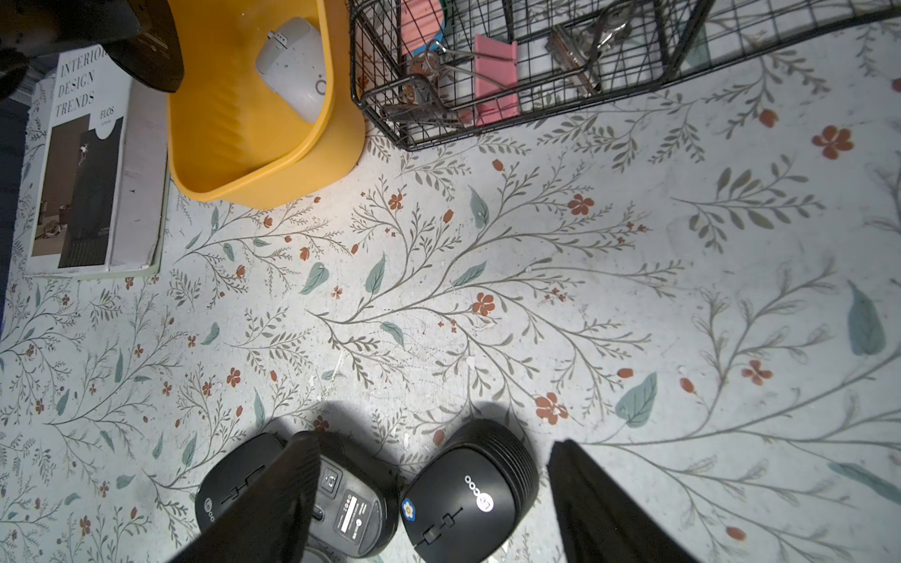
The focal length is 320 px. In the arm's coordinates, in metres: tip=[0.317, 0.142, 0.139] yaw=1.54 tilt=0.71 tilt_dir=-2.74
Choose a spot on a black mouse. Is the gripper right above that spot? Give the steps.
Black mouse: at (470, 495)
Going straight down, the gripper lands at: (503, 387)
Gap right in the picture ≈ -0.016 m
Gap up in the picture ≈ -0.056 m
Picture right, in the arm's axes = (cos(yaw), sin(yaw)) = (cos(1.54), sin(1.54)) = (0.031, 1.000)
Picture up, in the arm's axes = (-sin(yaw), cos(yaw)) = (-1.000, 0.031)
Move = gap right × picture right + gap up × picture up = -0.016 × (0.031, 1.000) + (-0.056) × (-1.000, 0.031) = (0.056, -0.018) m
Target = tip + move = (0.317, 0.142) + (0.056, -0.018) = (0.373, 0.124) m
Distance to move = √(0.056² + (-0.018)²) = 0.059 m
Lined up (within 0.02 m)? 0.059 ≥ 0.02, so no
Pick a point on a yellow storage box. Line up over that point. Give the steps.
Yellow storage box: at (248, 155)
Going straight down, the gripper lands at: (503, 387)
Gap right in the picture ≈ -0.244 m
Gap up in the picture ≈ 0.196 m
Picture right, in the arm's axes = (cos(yaw), sin(yaw)) = (cos(1.54), sin(1.54)) = (0.031, 1.000)
Picture up, in the arm's axes = (-sin(yaw), cos(yaw)) = (-1.000, 0.031)
Move = gap right × picture right + gap up × picture up = -0.244 × (0.031, 1.000) + 0.196 × (-1.000, 0.031) = (-0.204, -0.238) m
Target = tip + move = (0.317, 0.142) + (-0.204, -0.238) = (0.113, -0.096) m
Distance to move = √((-0.204)² + (-0.238)²) = 0.313 m
Already lined up (within 0.02 m)? 0.313 ≥ 0.02, so no
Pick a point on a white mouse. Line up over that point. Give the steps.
White mouse: at (289, 59)
Going straight down, the gripper lands at: (503, 387)
Gap right in the picture ≈ -0.162 m
Gap up in the picture ≈ 0.242 m
Picture right, in the arm's axes = (cos(yaw), sin(yaw)) = (cos(1.54), sin(1.54)) = (0.031, 1.000)
Picture up, in the arm's axes = (-sin(yaw), cos(yaw)) = (-1.000, 0.031)
Move = gap right × picture right + gap up × picture up = -0.162 × (0.031, 1.000) + 0.242 × (-1.000, 0.031) = (-0.247, -0.154) m
Target = tip + move = (0.317, 0.142) + (-0.247, -0.154) = (0.070, -0.012) m
Distance to move = √((-0.247)² + (-0.154)²) = 0.291 m
Already lined up (within 0.02 m)? 0.291 ≥ 0.02, so no
